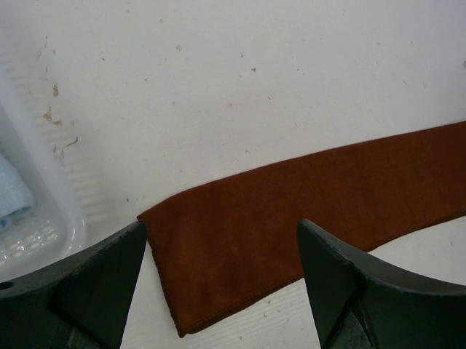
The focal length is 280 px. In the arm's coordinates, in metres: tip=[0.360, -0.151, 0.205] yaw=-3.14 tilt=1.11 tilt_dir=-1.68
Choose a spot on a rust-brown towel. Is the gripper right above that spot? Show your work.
Rust-brown towel: pixel (222, 236)
Spot straight below the gripper: (191, 238)
Gap right in the image ~ 0.036 m
Gap up in the image ~ 0.002 m
Image right, in the arm's axes = (cos(yaw), sin(yaw)) = (cos(-3.14), sin(-3.14)) = (-1.000, -0.002)
Image up, in the arm's axes = (-sin(yaw), cos(yaw)) = (0.002, -1.000)
Move = gap right * image right + gap up * image up = 0.036 * (-1.000, -0.002) + 0.002 * (0.002, -1.000) = (-0.036, -0.002) m
New position = tip + move = (0.360, -0.151) + (-0.036, -0.002) = (0.324, -0.153) m
Length of the move = sqrt((-0.036)**2 + (-0.002)**2) = 0.036 m
Lined up (within 0.02 m)? 0.036 >= 0.02, so no
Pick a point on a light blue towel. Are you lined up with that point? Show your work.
Light blue towel: pixel (17, 199)
Spot straight below the gripper: (191, 238)
Gap right in the image ~ -0.158 m
Gap up in the image ~ 0.028 m
Image right, in the arm's axes = (cos(yaw), sin(yaw)) = (cos(-3.14), sin(-3.14)) = (-1.000, -0.002)
Image up, in the arm's axes = (-sin(yaw), cos(yaw)) = (0.002, -1.000)
Move = gap right * image right + gap up * image up = -0.158 * (-1.000, -0.002) + 0.028 * (0.002, -1.000) = (0.158, -0.028) m
New position = tip + move = (0.360, -0.151) + (0.158, -0.028) = (0.518, -0.179) m
Length of the move = sqrt(0.158**2 + (-0.028)**2) = 0.160 m
Lined up (within 0.02 m)? 0.160 >= 0.02, so no
